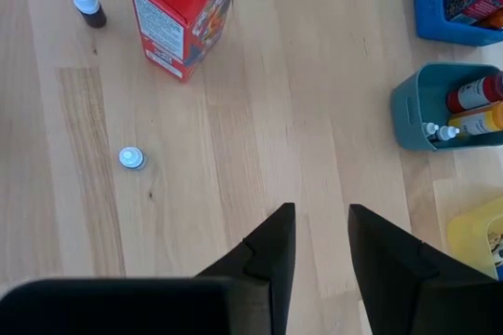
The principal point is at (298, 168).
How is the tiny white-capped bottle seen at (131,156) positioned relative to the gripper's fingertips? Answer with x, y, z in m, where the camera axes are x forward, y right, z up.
(0.144, -0.149, 0.026)
